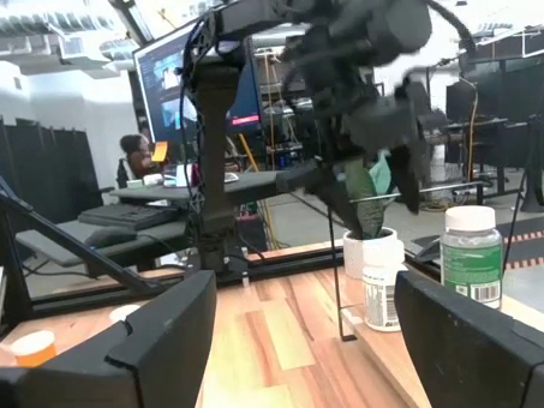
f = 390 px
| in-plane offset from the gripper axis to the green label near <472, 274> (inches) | right: 7, down: 5 |
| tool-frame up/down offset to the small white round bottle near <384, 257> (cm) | down: 13 |
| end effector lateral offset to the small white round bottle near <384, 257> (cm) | right: 11 |
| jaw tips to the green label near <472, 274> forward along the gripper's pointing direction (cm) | 25 |
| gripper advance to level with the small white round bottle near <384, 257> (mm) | 270 |
